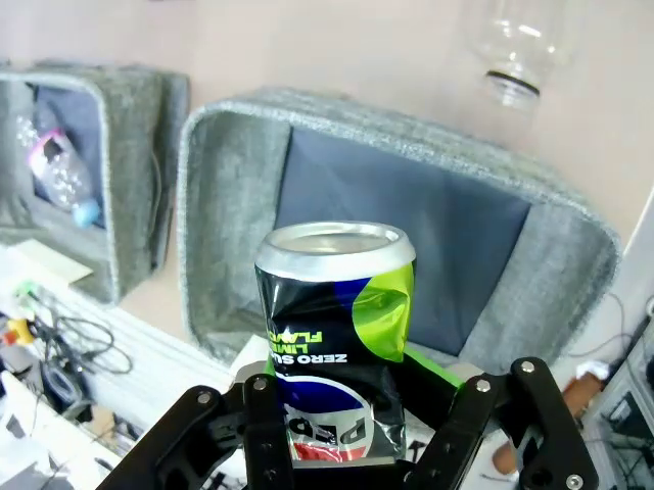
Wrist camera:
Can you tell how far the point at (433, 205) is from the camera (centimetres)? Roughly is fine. 29
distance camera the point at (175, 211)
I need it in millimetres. 363
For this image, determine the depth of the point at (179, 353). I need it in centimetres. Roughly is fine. 64
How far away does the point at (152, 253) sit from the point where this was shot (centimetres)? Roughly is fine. 37
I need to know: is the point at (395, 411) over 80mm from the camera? yes
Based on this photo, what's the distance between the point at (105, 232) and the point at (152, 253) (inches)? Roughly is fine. 3
